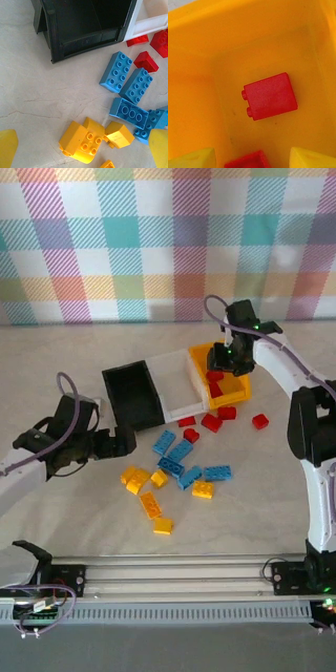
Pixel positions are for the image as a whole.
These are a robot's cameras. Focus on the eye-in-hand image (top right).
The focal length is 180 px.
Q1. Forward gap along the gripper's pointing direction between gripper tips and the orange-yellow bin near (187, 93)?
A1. 4.9 centimeters in the pointing direction.

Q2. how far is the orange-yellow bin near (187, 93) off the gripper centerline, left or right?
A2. Maybe 4.7 centimeters left.

